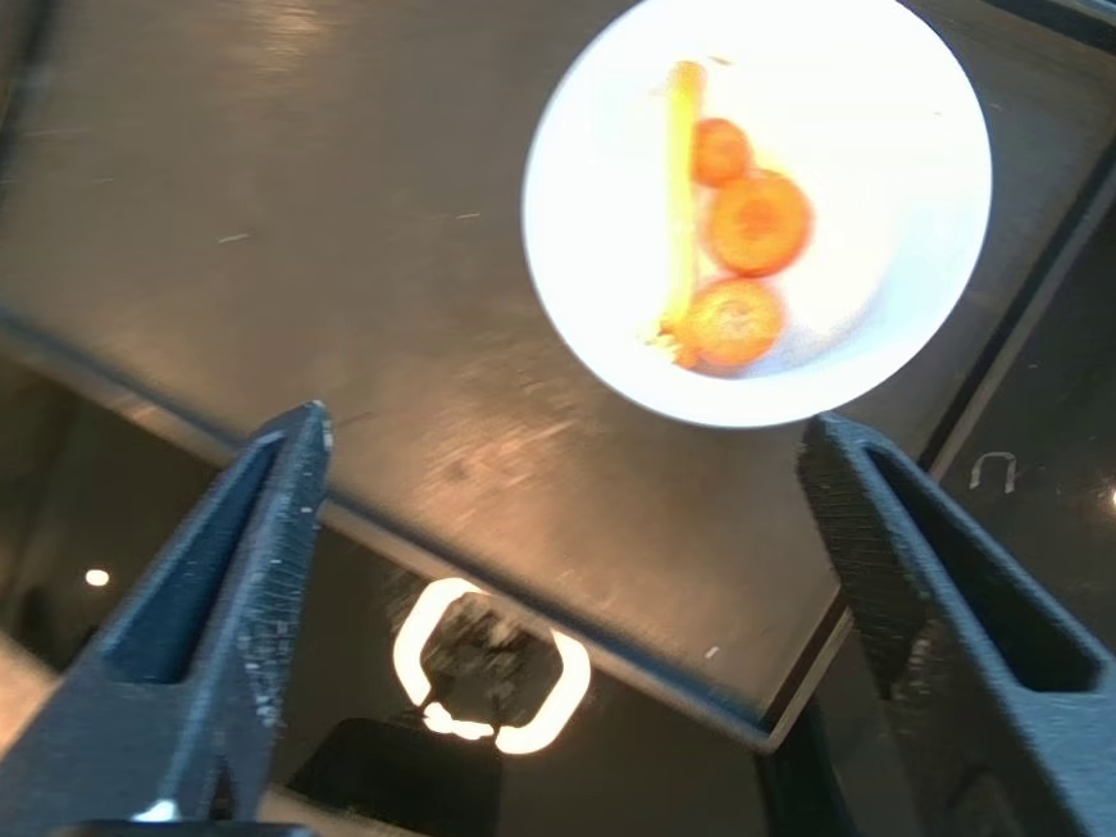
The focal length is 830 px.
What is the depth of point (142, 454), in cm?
32.9
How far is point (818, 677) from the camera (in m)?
0.281
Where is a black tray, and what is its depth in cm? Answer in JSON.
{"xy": [226, 241], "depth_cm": 30.9}
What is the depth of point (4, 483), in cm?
34.4
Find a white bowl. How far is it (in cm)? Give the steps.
Location: (841, 85)
Opposite edges: (523, 214), (988, 214)
Span in pixels = 988 - 523 = 465 px
Actual span ~ 12.5 cm
Distance from the camera = focal length * actual span / span in pixels = 830 * 12.5 / 465 = 22.3 cm
